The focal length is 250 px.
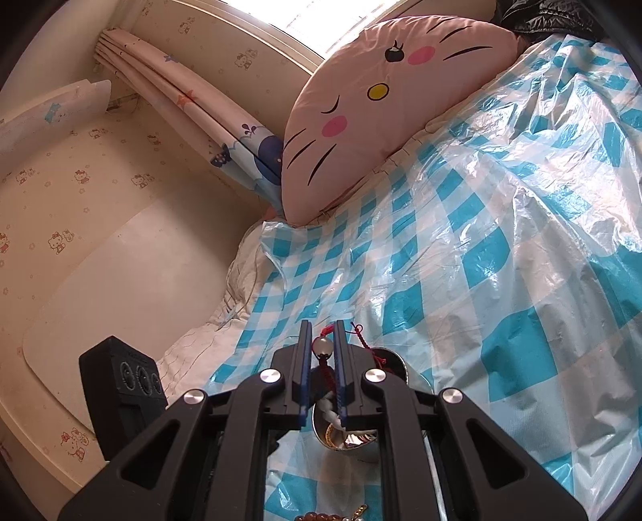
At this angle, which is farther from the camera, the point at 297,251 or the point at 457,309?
the point at 297,251

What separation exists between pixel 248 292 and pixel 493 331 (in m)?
0.704

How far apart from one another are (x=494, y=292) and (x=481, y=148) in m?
0.342

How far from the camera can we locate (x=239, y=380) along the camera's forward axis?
43.3 centimetres

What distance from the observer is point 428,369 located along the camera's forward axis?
197mm

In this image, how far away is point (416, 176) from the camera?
20.53 inches

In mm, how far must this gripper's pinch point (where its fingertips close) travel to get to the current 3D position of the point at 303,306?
394

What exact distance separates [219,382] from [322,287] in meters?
0.302

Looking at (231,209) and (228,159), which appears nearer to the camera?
(228,159)

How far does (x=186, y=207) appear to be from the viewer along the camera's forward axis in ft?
3.436

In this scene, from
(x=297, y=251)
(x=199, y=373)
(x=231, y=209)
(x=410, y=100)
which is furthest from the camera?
(x=231, y=209)

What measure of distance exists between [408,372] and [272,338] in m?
0.399

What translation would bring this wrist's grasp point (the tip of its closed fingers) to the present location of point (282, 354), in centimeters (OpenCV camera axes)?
(-1.8, -0.1, -3.1)

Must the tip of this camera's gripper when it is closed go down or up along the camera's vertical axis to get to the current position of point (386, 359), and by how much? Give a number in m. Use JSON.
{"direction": "down", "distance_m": 0.042}

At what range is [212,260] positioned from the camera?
1019 millimetres

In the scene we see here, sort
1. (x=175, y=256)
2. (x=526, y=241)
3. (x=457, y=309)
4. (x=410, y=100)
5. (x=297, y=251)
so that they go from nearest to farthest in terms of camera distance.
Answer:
(x=526, y=241) → (x=457, y=309) → (x=410, y=100) → (x=297, y=251) → (x=175, y=256)

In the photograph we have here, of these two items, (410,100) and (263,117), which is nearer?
(410,100)

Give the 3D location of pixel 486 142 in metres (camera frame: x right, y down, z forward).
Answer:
(0.314, -0.244, 0.349)

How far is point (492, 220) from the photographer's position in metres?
0.219

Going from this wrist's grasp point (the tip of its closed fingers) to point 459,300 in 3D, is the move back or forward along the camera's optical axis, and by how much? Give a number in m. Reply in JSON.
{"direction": "forward", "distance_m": 0.075}

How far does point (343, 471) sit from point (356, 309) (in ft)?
0.718

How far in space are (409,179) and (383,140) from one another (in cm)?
24.0

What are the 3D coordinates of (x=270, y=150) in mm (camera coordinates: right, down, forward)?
(-222, -503, 942)

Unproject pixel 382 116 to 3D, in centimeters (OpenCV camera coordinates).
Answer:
(18.5, -47.3, 64.4)

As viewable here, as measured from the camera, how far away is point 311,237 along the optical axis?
2.723 ft

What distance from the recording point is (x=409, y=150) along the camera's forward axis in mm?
638

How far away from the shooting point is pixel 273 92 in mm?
896
